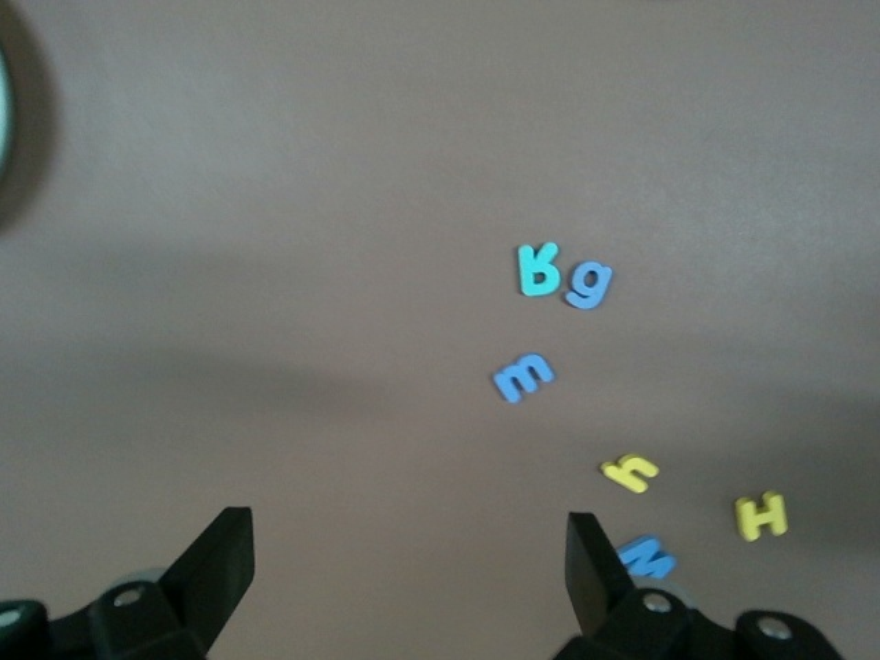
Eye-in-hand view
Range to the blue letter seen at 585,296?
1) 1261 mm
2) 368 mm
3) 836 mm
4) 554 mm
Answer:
2) 368 mm
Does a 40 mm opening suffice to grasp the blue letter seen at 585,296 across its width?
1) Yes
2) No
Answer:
1) Yes
